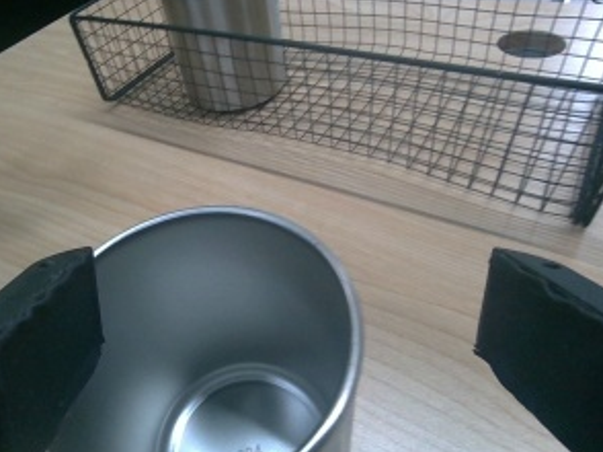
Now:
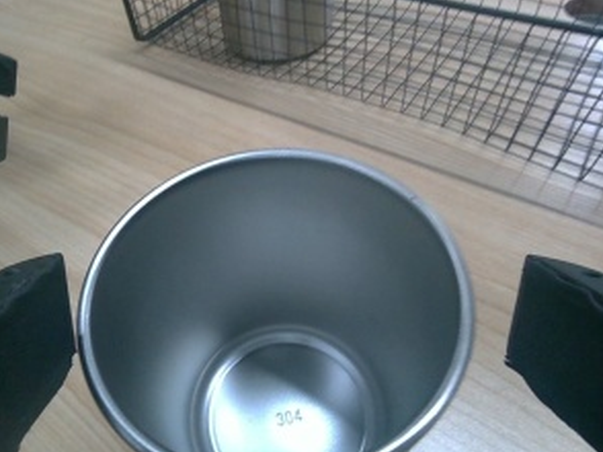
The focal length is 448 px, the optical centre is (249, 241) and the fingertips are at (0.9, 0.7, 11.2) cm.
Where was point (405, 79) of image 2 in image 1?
[352, 121]
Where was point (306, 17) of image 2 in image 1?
[253, 73]
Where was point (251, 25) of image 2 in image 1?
[206, 83]
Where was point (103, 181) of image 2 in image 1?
[73, 237]
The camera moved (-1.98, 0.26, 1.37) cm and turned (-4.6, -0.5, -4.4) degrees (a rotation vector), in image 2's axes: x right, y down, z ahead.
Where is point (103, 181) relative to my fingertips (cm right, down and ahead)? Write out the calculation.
Match in image 1: (73, 237)
Lens distortion: small
With the camera's turn undone = (73, 237) rotated by (4.6, 0.5, 4.4) degrees = (79, 188)
Parallax in x = 79 − 103 = -24 px
Pixels from centre = 79 − 249 = -170 px
Depth = (focal length × move right − pixels from centre × move ahead) ÷ parallax = (448 × (-1.98) − (-170) × 1.37) ÷ (-24) = (-887.04 − (-232.9)) ÷ (-24) = -654.14 ÷ (-24) = 27.3 cm
Right of the camera = (x − centre x) × depth ÷ focal length = (103 − 249) × 27.3 ÷ 448 = -8.9 cm
Down from the camera = (y − centre y) × depth ÷ focal length = (181 − 241) × 27.3 ÷ 448 = -3.7 cm
From the fingertips = (right, down, depth) − fingertips = (-8.9, -3.7, 27.3) − (0.9, 0.7, 11.2) = (-9.8, -4.4, 16.1) cm
If I closed now, would that point be between the fingertips? no
